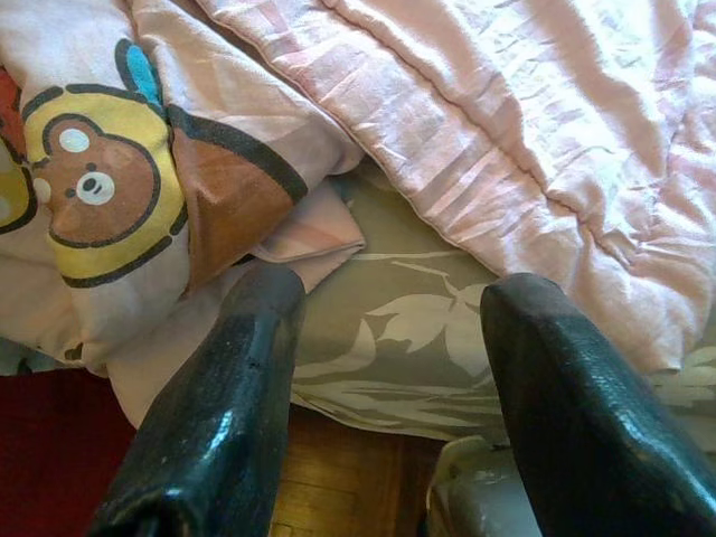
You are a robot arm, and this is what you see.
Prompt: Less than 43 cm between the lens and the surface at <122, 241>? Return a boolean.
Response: True

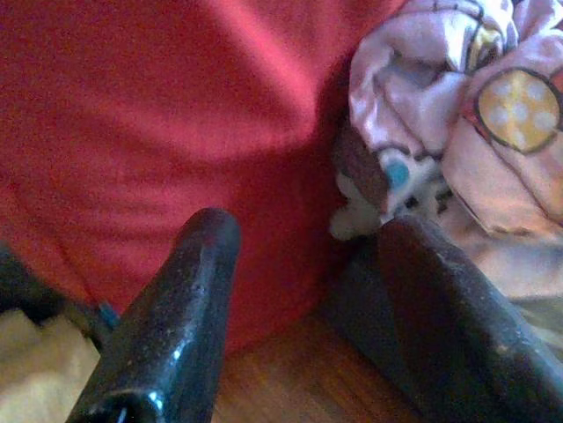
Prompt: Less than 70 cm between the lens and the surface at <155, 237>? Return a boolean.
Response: True

